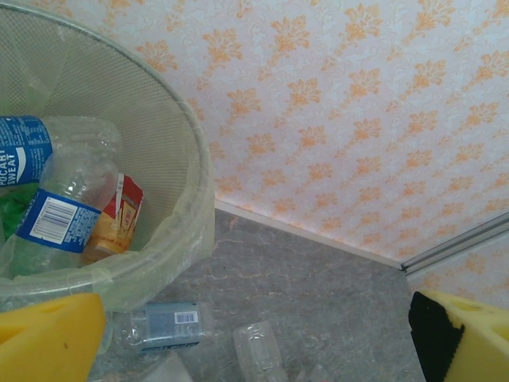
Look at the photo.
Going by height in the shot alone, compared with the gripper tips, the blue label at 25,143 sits higher.
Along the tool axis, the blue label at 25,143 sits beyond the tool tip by 0.190 m.
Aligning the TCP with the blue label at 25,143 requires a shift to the left.
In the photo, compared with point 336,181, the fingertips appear lower.
